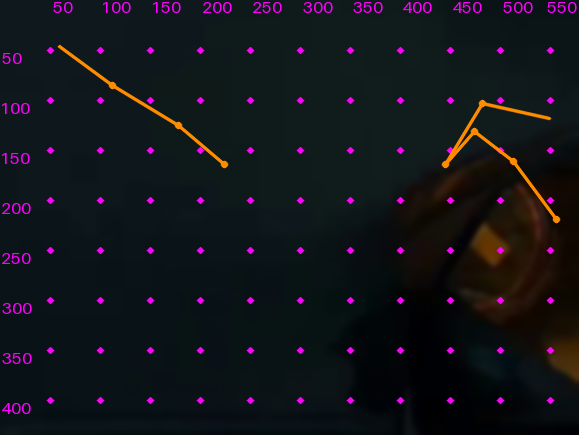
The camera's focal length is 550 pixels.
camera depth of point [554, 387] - 6 cm
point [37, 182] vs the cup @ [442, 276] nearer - The cup @ [442, 276]
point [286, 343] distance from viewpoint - 24 cm
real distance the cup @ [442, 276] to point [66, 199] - 19 cm
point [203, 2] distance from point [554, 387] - 24 cm
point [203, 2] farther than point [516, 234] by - 10 cm
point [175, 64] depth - 25 cm
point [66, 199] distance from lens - 25 cm
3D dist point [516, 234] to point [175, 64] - 17 cm
